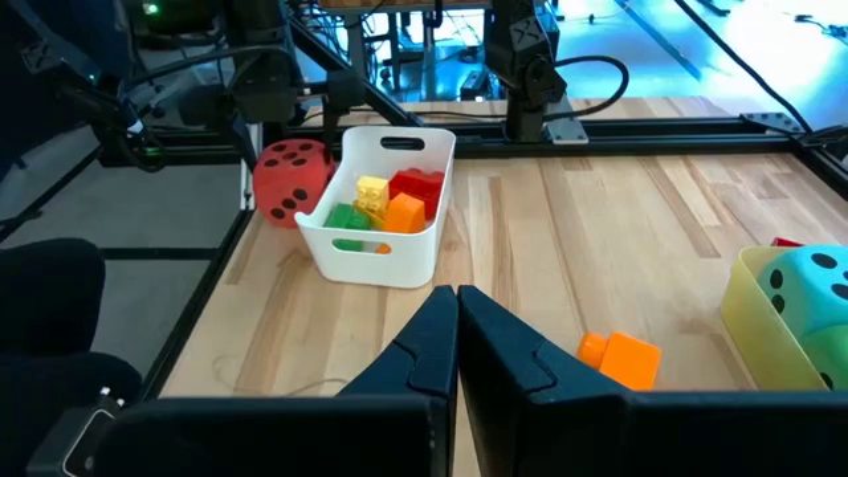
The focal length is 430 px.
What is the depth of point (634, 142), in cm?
59.6
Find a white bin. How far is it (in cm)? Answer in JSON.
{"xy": [402, 269], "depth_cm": 42.0}
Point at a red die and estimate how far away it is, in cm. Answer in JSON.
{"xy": [293, 172], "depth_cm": 46.6}
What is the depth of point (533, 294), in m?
0.43
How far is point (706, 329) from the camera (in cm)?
38.7
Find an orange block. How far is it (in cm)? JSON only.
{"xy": [623, 357], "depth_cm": 33.6}
